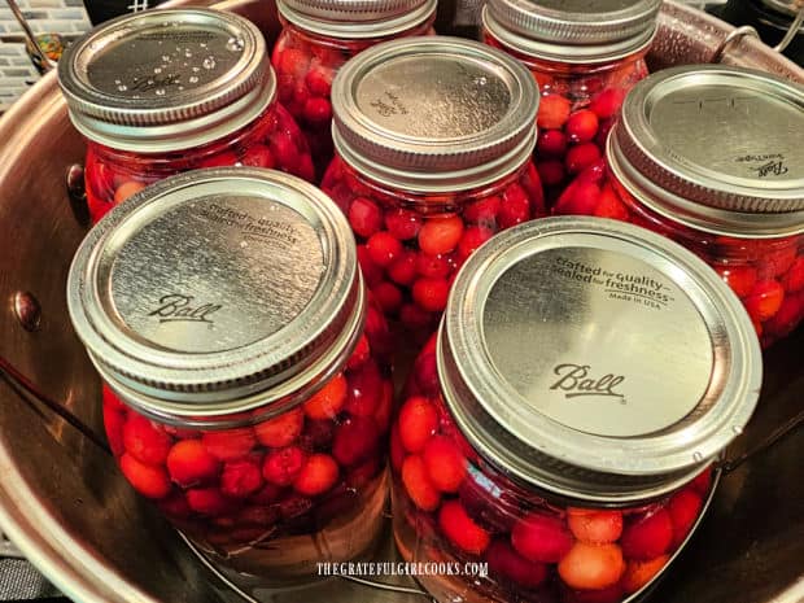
the silver metal lid seen at <597, 359> observed depth (centimetres) = 21.1
depth of the spot at pixel <349, 5> (centimetres) = 30.1
the cranberry seen at <591, 566> camera range (centimetres) = 21.5
d_depth(the spot at pixel <209, 248>, the spot at pixel <540, 423>) (centimetres) = 3.5
the spot at pixel <0, 204> distance to camera (centimetres) = 28.8
